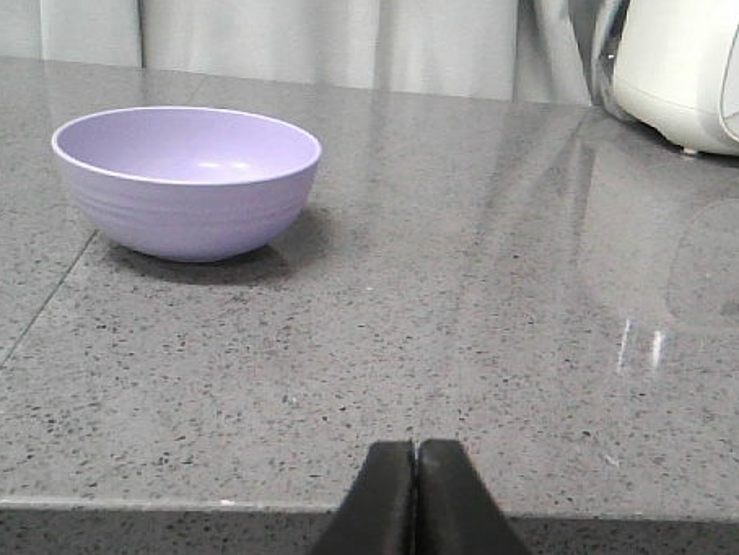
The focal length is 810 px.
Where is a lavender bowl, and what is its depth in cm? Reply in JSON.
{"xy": [183, 184], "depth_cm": 36.7}
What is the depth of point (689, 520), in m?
0.290
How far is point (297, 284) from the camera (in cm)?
42.1
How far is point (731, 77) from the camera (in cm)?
66.0
